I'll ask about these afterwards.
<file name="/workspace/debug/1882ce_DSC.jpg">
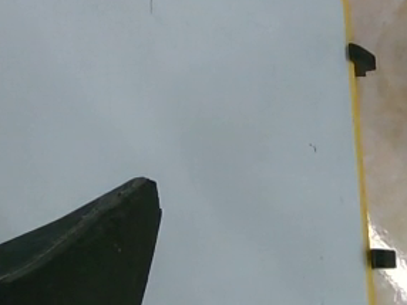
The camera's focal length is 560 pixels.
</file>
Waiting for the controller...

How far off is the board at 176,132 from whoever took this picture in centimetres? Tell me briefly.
Roughly 29.9 centimetres from the viewpoint.
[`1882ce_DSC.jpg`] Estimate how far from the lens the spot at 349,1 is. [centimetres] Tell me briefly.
Depth: 45.2 centimetres.
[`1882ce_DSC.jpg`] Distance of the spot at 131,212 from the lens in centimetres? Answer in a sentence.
The camera is 13.4 centimetres from the spot at 131,212.
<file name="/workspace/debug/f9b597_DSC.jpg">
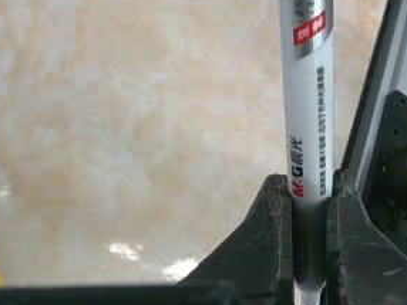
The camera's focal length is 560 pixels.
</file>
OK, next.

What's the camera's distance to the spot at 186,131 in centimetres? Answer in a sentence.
It's roughly 44.6 centimetres from the lens.
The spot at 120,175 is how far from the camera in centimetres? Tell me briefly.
Approximately 41.4 centimetres.
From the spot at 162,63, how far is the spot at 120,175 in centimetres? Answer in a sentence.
My estimate is 10.0 centimetres.
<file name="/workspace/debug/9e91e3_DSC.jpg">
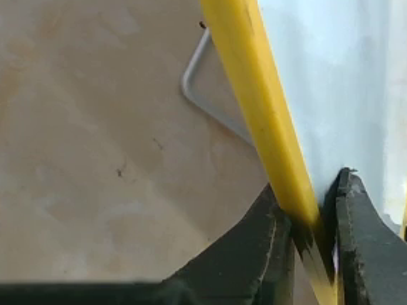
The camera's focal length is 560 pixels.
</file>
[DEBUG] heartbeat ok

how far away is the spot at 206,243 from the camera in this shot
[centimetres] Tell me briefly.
26.0 centimetres from the camera.
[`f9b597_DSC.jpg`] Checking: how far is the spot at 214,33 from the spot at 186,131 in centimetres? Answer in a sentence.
That's roughly 9.7 centimetres.
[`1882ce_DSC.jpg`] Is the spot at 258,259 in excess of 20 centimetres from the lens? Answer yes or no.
yes
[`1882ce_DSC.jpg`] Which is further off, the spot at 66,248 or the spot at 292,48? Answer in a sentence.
The spot at 292,48 is the more distant one.
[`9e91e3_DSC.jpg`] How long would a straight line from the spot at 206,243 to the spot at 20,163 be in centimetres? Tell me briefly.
Looks like 8.7 centimetres.
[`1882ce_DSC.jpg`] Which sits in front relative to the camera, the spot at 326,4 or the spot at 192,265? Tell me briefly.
Going with the spot at 192,265.
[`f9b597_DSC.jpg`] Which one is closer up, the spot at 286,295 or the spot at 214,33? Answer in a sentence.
That's the spot at 286,295.
